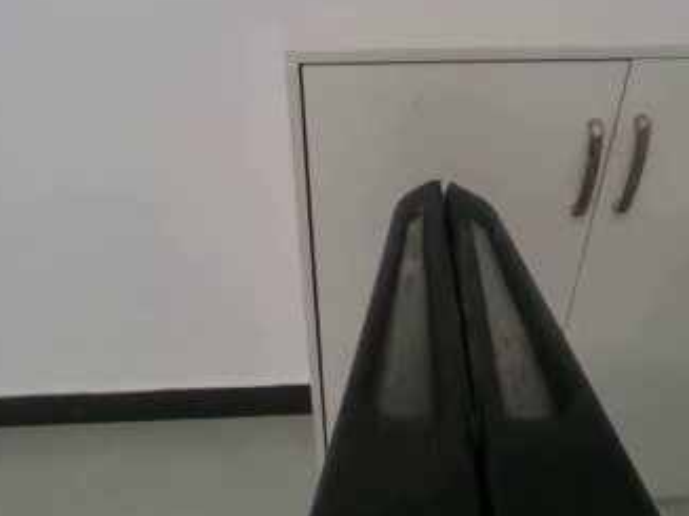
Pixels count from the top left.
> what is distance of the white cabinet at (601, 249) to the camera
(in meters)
0.583 m
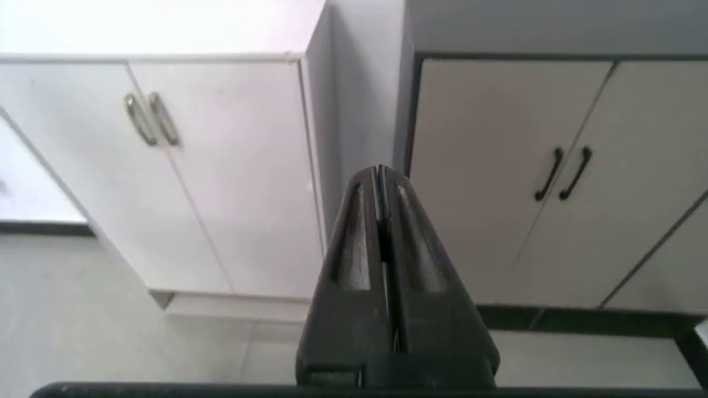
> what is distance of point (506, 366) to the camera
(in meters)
1.068 m
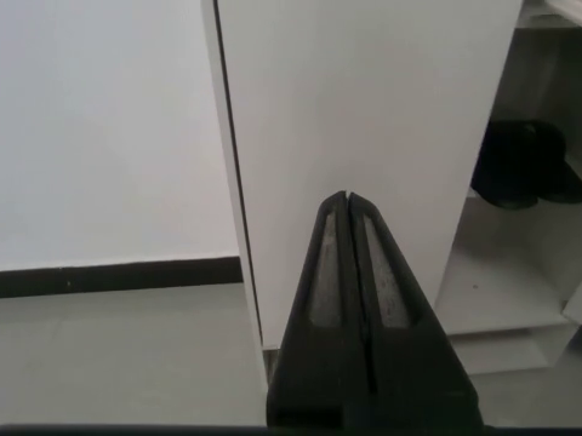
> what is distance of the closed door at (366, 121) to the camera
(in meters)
0.342 m
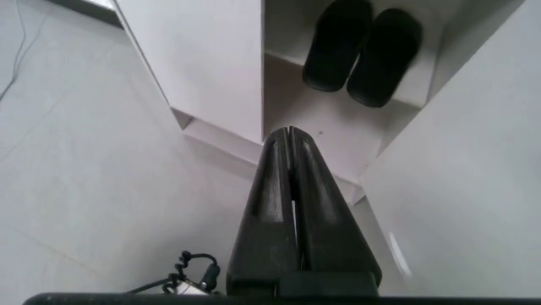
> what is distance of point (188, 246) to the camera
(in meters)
0.708 m
